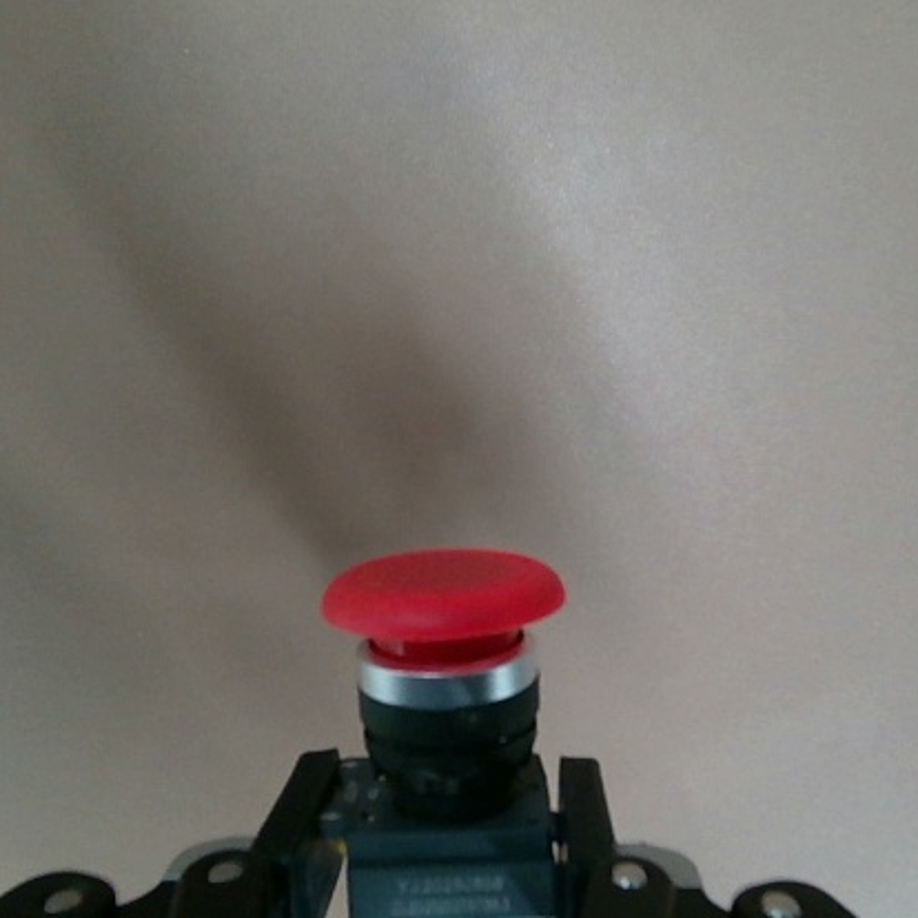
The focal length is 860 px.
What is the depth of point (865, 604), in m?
0.300
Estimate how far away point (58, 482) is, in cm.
28.0
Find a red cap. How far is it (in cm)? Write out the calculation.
Pixel: (444, 608)
Edges: (322, 609), (557, 609)
Apparent size = 557 - 322 = 235 px
Actual size ≈ 3.8 cm
Distance from the camera = focal length * actual size / apparent size = 860 * 3.8 / 235 = 13.9 cm
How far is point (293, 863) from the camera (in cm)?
12.5
